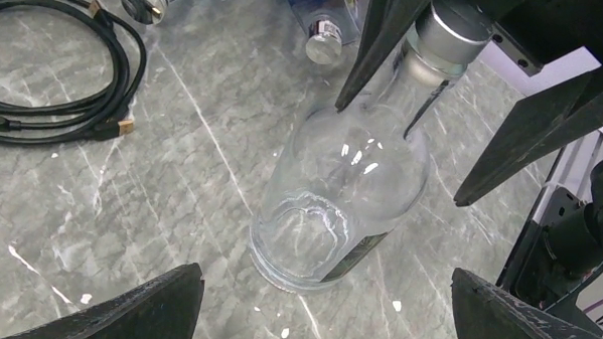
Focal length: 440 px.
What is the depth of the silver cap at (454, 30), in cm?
19.0
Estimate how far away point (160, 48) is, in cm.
42.6
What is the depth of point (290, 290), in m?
0.352
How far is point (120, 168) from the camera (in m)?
0.352
